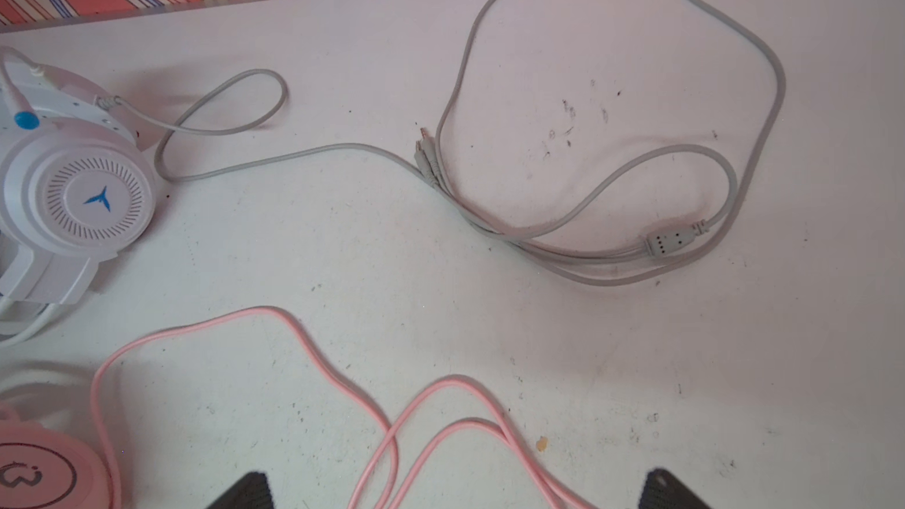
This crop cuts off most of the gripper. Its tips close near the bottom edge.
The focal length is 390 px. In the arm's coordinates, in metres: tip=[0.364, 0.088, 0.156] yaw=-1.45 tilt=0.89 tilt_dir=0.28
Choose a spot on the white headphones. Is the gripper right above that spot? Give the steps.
White headphones: pixel (63, 174)
Spot straight below the gripper: (499, 465)
Offset right in the image: about -0.283 m
Offset up in the image: about 0.173 m
Image right, in the arm's axes = (cos(yaw), sin(yaw)) = (cos(-1.45), sin(-1.45)) = (0.121, -0.993)
Image up, in the arm's axes = (-sin(yaw), cos(yaw)) = (0.993, 0.121)
Move = offset right * image right + offset up * image up = -0.283 * (0.121, -0.993) + 0.173 * (0.993, 0.121) = (0.138, 0.302) m
Target = tip + move = (0.364, 0.088) + (0.138, 0.302) = (0.502, 0.390) m
Distance to move = sqrt(0.138^2 + 0.302^2) = 0.332 m
Lined up (within 0.02 m)? 0.332 >= 0.02, so no
